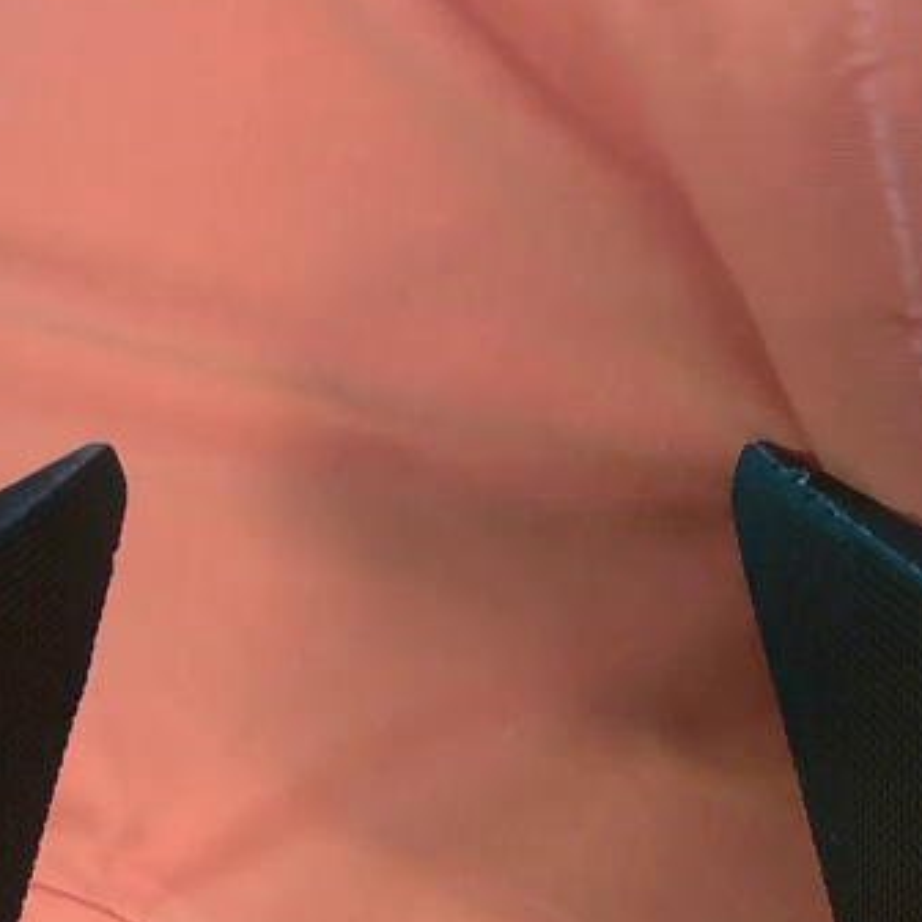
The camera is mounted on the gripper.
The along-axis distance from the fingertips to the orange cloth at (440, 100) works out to 2.3 in.
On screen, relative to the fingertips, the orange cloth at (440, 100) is higher.
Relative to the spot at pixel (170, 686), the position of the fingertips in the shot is higher.
